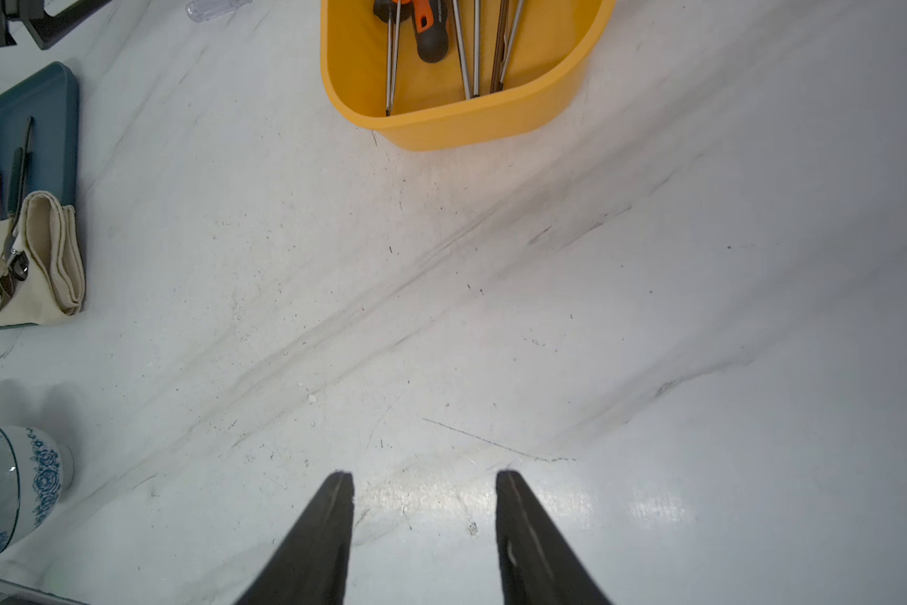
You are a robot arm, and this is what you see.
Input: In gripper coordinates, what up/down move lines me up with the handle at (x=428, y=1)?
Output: 144 mm up
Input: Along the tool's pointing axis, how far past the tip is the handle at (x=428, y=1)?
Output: 231 mm
